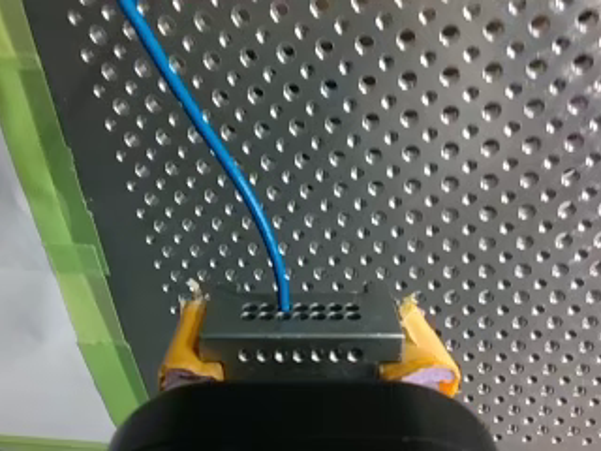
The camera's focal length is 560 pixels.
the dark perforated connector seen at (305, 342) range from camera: 12.0 cm
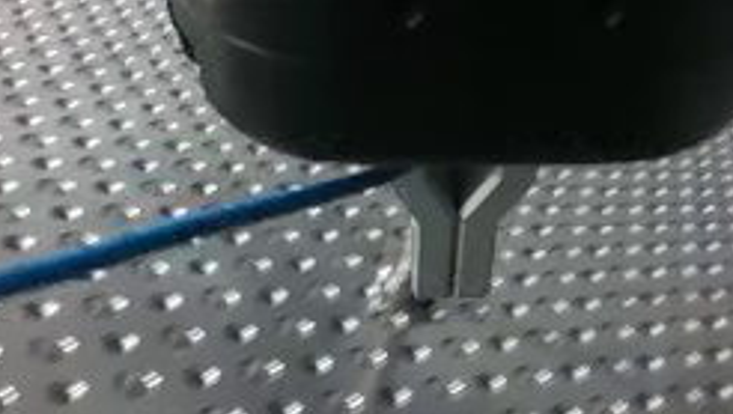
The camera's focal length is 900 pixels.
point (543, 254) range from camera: 29.6 cm
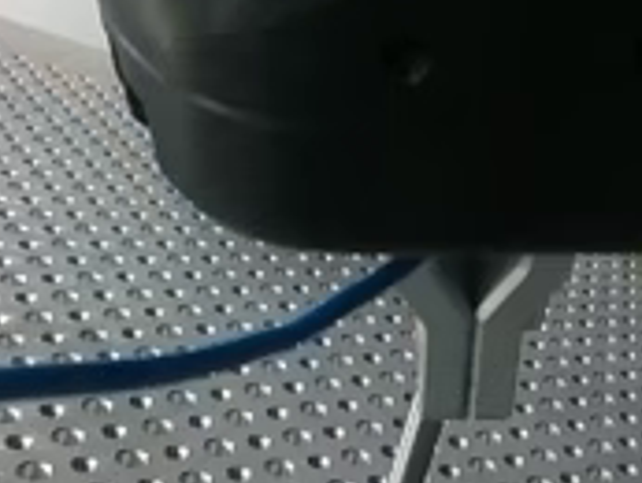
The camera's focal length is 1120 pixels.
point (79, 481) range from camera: 31.4 cm
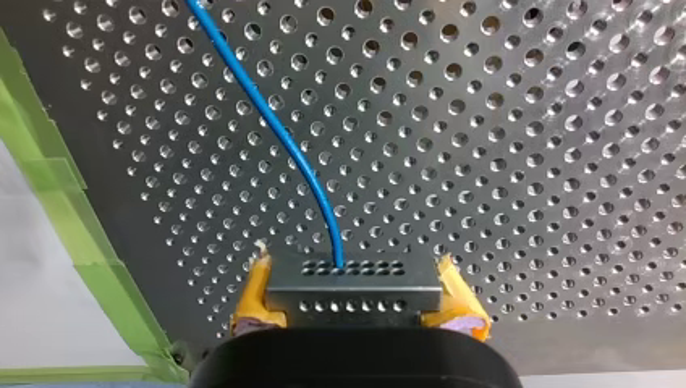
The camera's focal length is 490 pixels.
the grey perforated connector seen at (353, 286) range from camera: 12.2 cm
